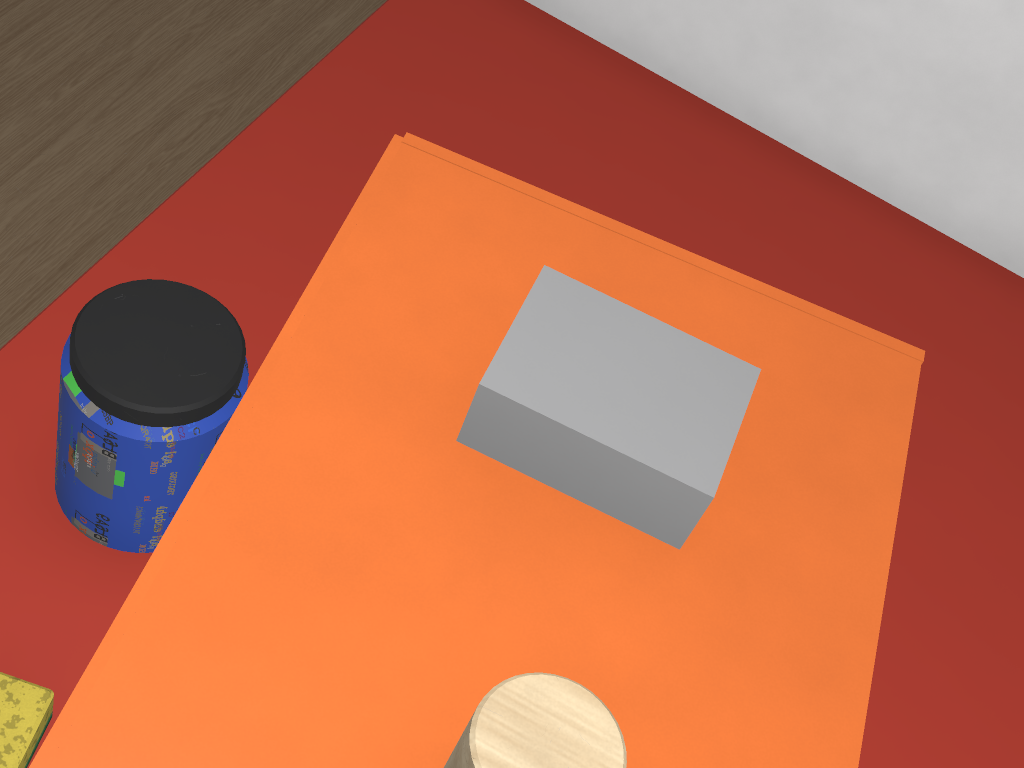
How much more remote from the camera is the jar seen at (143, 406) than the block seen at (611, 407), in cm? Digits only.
24.3
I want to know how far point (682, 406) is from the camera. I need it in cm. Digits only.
45.8
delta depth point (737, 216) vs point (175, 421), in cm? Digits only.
37.9
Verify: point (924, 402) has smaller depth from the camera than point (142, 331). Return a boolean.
false
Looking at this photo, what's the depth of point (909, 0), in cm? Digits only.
102.7
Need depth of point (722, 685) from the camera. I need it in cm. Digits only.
43.5
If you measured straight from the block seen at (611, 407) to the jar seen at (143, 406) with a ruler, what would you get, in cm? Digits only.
31.5
